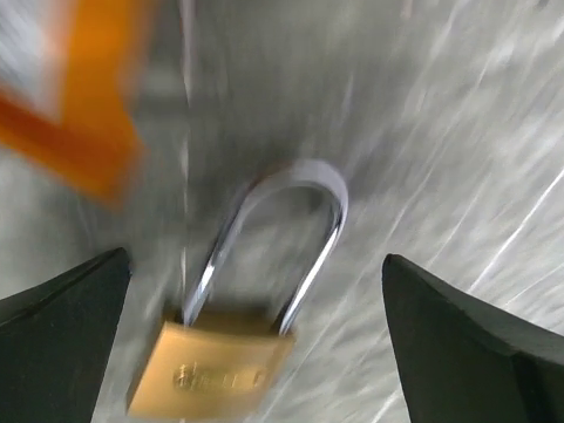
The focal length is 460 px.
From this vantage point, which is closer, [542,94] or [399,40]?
[399,40]

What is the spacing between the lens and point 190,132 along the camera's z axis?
138 millimetres

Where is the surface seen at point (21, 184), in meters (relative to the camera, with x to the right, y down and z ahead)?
(-0.073, -0.008, 0.127)

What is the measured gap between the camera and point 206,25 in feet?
0.408

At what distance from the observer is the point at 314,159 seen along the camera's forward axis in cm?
16.0

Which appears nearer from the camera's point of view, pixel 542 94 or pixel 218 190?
pixel 218 190

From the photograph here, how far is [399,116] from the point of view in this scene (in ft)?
0.539

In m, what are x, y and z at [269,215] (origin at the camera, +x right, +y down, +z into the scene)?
(-0.005, 0.001, 0.165)

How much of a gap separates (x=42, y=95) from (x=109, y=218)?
0.285 feet

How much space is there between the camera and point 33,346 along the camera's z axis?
0.298ft

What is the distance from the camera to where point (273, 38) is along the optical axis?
5.23 inches

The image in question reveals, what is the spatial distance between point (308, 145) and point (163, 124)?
0.162ft

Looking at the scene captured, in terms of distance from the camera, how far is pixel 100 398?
0.591 ft

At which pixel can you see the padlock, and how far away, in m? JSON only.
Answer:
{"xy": [212, 363], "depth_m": 0.170}

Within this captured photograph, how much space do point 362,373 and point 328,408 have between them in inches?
1.09

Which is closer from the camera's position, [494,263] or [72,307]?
[72,307]

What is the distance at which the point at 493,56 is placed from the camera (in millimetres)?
166

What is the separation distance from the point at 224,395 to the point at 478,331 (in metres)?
0.124
